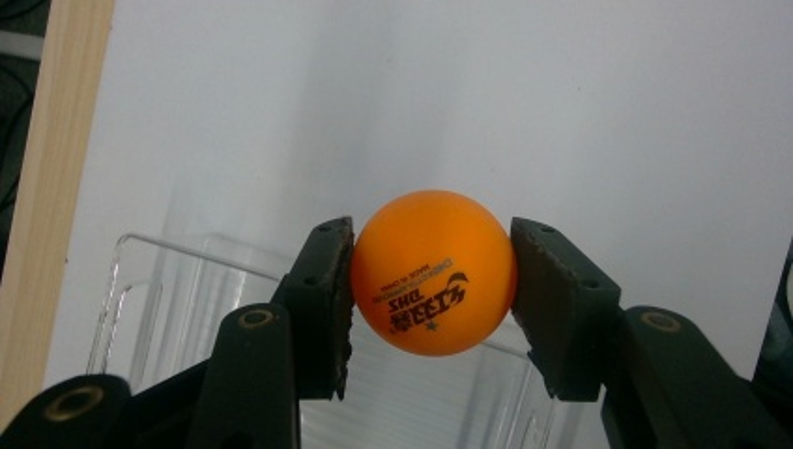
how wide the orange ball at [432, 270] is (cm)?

Probably around 3.4 centimetres.

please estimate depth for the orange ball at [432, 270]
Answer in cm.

Looks like 7.3 centimetres.

